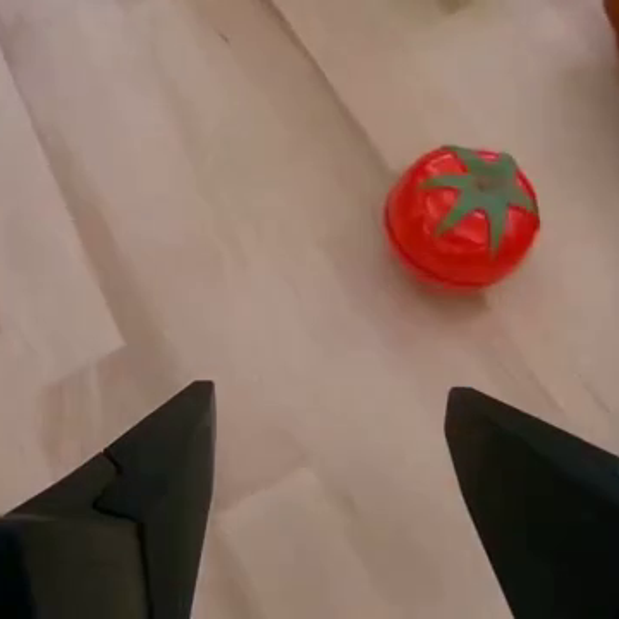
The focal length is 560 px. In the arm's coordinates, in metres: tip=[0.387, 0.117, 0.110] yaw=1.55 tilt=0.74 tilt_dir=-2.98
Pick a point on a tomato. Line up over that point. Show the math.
Tomato: pixel (461, 214)
Going straight down, the gripper lands at: (350, 466)
Offset right in the image ≈ 0.042 m
Offset up in the image ≈ 0.077 m
Image right, in the arm's axes = (cos(yaw), sin(yaw)) = (cos(1.55), sin(1.55)) = (0.021, 1.000)
Image up, in the arm's axes = (-sin(yaw), cos(yaw)) = (-1.000, 0.021)
Move = offset right * image right + offset up * image up = 0.042 * (0.021, 1.000) + 0.077 * (-1.000, 0.021) = (-0.076, 0.044) m
Goal = tip + move = (0.387, 0.117) + (-0.076, 0.044) = (0.311, 0.161) m
Length of the move = sqrt((-0.076)^2 + 0.044^2) = 0.088 m
Lined up to begin with (within 0.02 m)? 0.088 >= 0.02, so no
